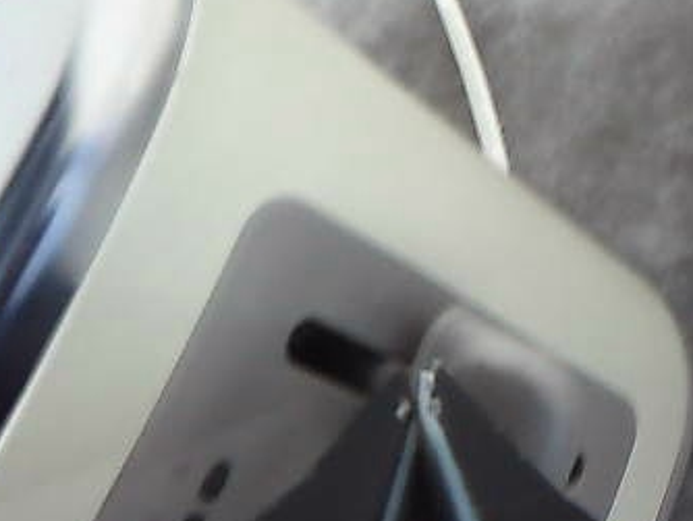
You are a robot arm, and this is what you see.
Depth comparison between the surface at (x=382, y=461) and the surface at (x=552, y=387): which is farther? the surface at (x=552, y=387)
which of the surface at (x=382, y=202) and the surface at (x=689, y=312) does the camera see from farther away the surface at (x=689, y=312)
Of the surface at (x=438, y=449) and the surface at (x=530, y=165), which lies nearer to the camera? the surface at (x=438, y=449)
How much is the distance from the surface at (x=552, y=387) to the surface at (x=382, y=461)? 7.7 cm
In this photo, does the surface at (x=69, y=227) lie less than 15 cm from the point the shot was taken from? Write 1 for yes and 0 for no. 1
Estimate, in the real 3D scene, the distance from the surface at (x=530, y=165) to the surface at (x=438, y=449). 21.3 cm
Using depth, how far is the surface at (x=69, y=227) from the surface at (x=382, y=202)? 4.9 cm
